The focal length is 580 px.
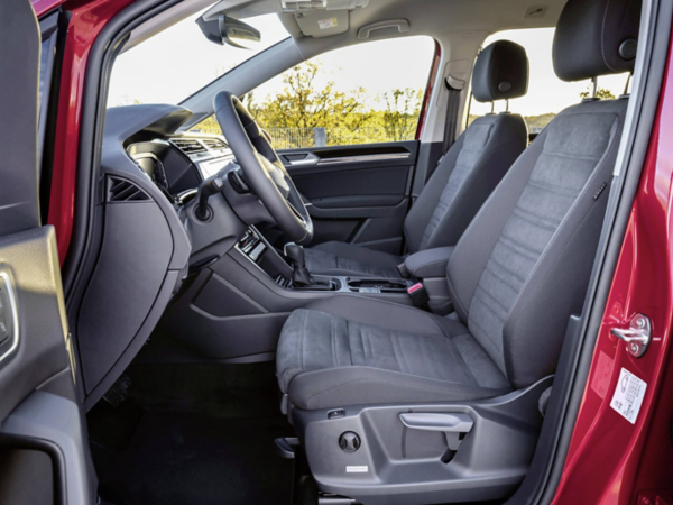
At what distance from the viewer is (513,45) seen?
2483 mm

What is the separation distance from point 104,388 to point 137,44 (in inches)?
31.6

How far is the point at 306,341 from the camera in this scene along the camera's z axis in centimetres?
162

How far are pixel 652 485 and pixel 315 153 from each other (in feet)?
9.38

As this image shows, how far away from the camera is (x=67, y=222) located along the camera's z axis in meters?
1.11

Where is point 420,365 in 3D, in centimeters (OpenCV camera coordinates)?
(22, 30, 155)

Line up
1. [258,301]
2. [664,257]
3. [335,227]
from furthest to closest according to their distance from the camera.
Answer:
[335,227]
[258,301]
[664,257]

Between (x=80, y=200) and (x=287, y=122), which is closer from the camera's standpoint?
(x=80, y=200)

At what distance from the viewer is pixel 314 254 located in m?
2.97

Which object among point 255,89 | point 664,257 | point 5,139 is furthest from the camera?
point 255,89

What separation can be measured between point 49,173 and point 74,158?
65mm

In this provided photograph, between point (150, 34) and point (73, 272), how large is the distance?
1.78 feet

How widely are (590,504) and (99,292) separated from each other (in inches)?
43.4

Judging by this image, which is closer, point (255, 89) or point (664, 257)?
point (664, 257)

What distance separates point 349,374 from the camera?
55.2 inches

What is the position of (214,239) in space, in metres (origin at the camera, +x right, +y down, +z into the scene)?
(-0.40, -0.04, 1.90)

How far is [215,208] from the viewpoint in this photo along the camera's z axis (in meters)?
1.89

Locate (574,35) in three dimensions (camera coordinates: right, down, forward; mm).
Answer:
(601, -547, 1445)

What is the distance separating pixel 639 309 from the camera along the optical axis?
986 mm

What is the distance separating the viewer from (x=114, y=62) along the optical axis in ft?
3.86

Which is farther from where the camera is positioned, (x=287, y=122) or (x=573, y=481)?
(x=287, y=122)

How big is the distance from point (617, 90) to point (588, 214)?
439 mm

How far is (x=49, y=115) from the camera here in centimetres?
104
